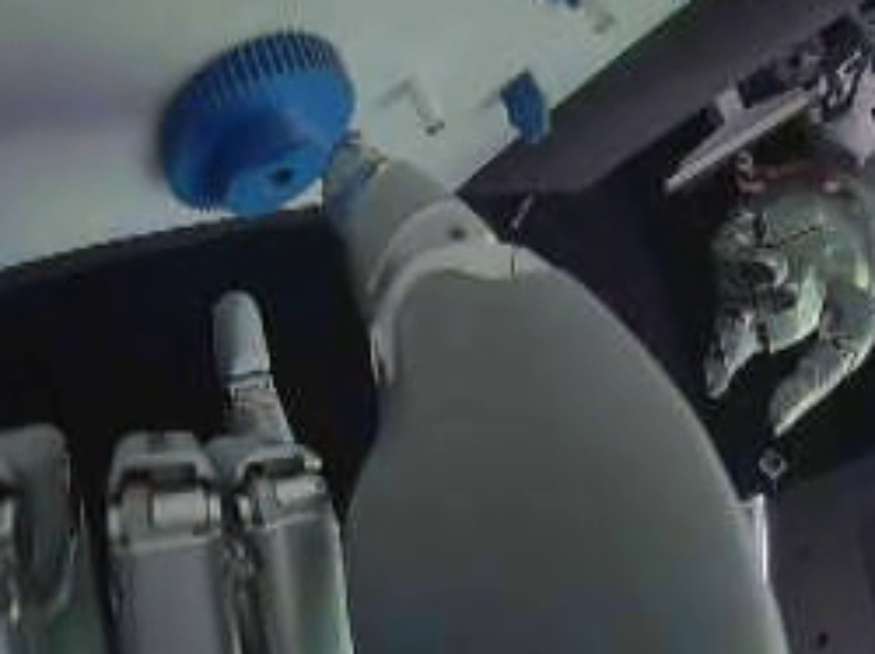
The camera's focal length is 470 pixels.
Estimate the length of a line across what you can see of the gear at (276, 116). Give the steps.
True span ≈ 5.7 cm
Endpoints: (161, 174), (349, 80)
Apparent span = √((349 − 161)² + (174 − 80)²) = 210 px
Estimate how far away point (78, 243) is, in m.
0.138
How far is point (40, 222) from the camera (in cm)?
11.6
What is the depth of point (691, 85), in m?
0.370
